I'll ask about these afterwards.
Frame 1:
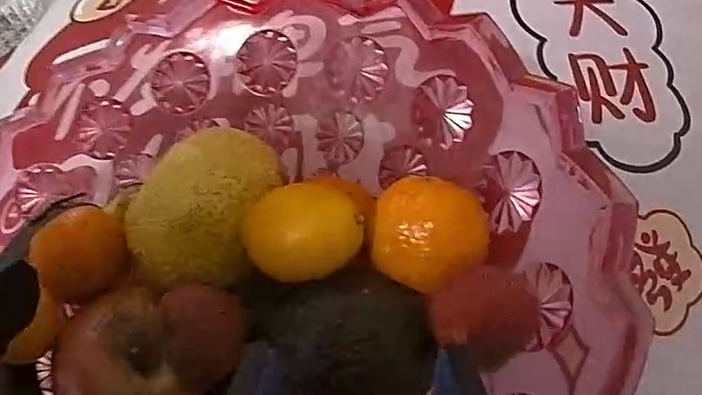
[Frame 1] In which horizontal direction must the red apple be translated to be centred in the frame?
right
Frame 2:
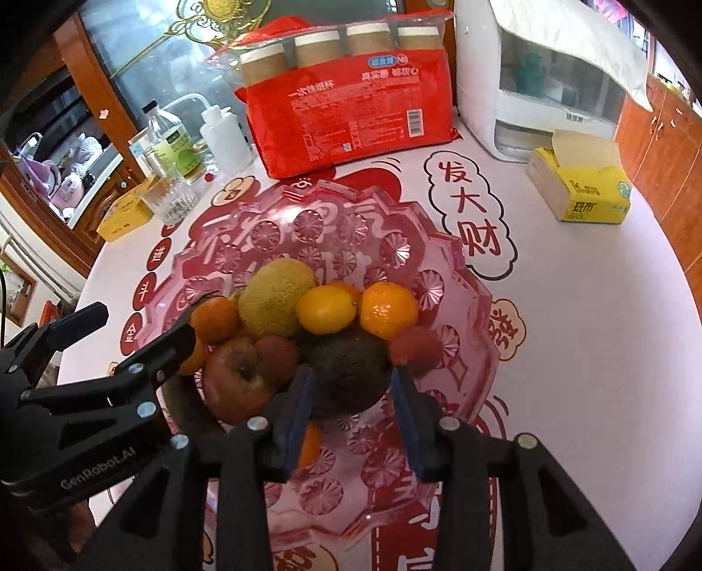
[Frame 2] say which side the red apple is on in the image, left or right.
left
